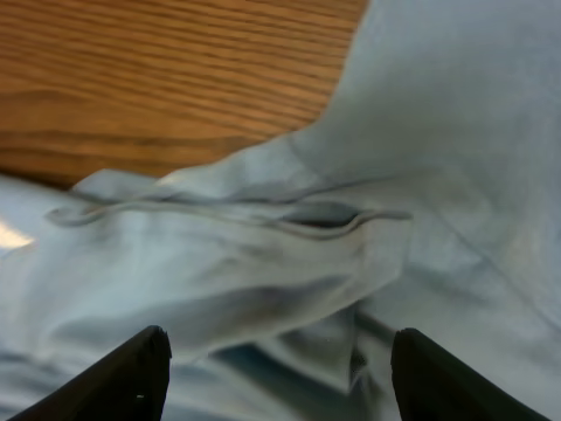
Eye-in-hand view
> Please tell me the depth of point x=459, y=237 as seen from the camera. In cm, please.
15.6 cm.
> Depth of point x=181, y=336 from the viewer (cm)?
17.8 cm.
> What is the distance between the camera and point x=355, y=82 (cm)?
15.7 cm.
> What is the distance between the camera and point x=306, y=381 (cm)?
16.8 cm.
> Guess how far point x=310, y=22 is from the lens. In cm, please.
15.8 cm.
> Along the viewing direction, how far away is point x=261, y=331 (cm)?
16.9 cm.
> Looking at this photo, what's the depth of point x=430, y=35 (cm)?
14.9 cm.
